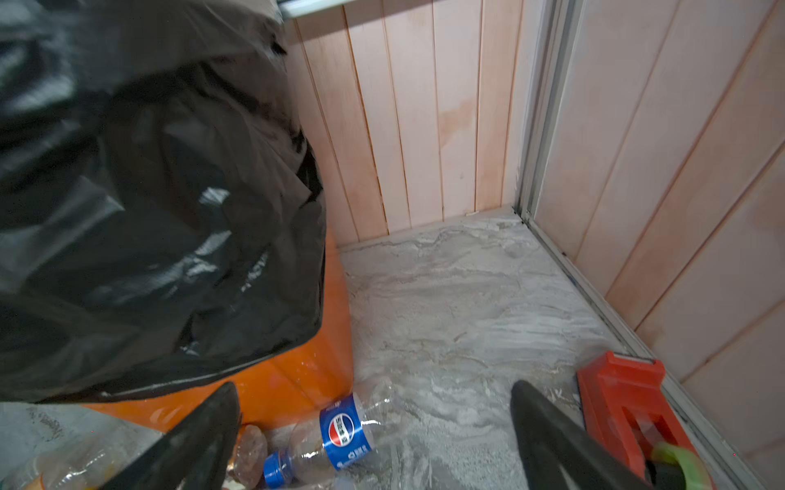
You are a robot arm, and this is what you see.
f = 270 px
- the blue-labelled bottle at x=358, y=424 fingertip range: 22.7 cm
